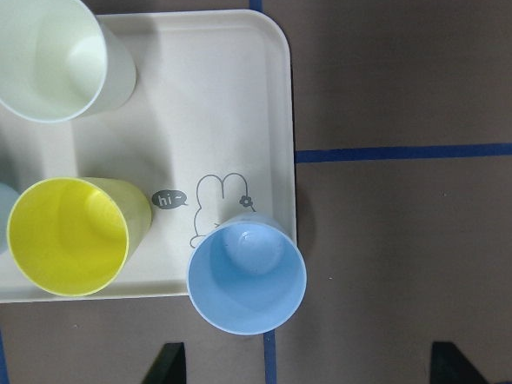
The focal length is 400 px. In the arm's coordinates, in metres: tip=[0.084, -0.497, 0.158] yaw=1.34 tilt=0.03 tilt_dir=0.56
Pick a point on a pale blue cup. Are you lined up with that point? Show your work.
Pale blue cup: pixel (246, 269)
Where the gripper would land: (297, 271)
Error right in the image ≈ -0.040 m
Error up in the image ≈ -0.020 m
Image right, in the arm's axes = (cos(yaw), sin(yaw)) = (cos(1.34), sin(1.34)) = (0.229, 0.973)
Image up, in the arm's axes = (-sin(yaw), cos(yaw)) = (-0.973, 0.229)
Move = error right × image right + error up × image up = -0.040 × (0.229, 0.973) + (-0.020) × (-0.973, 0.229) = (0.010, -0.044) m
Goal = tip + move = (0.084, -0.497) + (0.010, -0.044) = (0.094, -0.541) m
Length of the move = √(0.010² + (-0.044)²) = 0.045 m
Lined up (within 0.02 m)? 0.045 ≥ 0.02, so no
